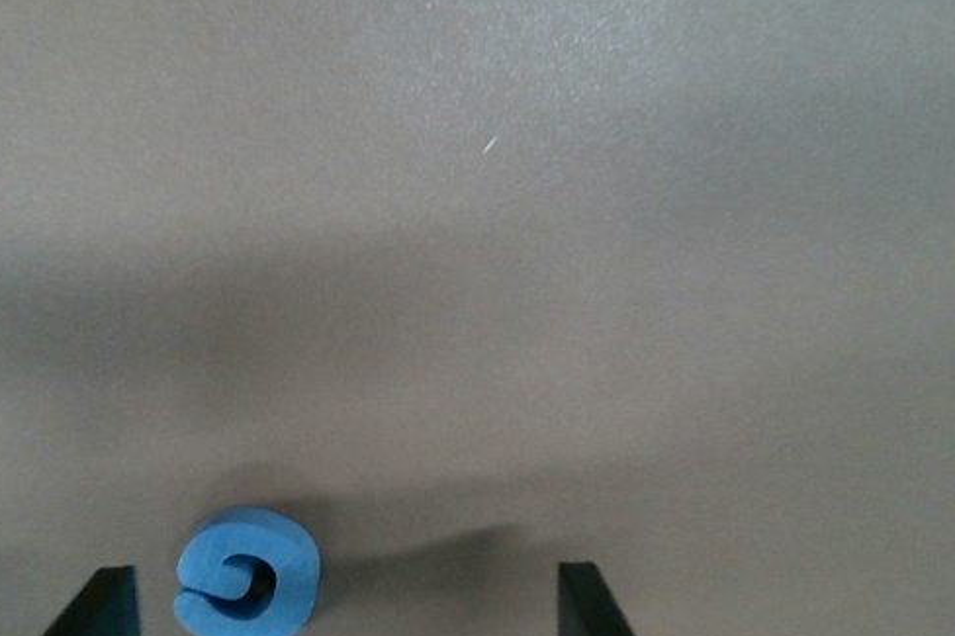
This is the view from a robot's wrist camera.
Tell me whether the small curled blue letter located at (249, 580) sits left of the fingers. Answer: Yes.
